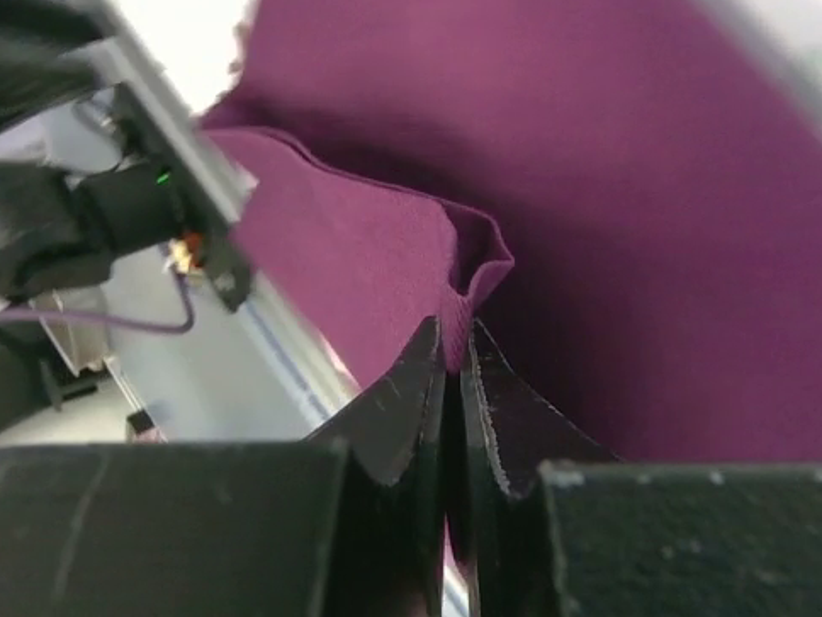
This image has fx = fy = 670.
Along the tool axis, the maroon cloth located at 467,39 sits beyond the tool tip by 8 centimeters.
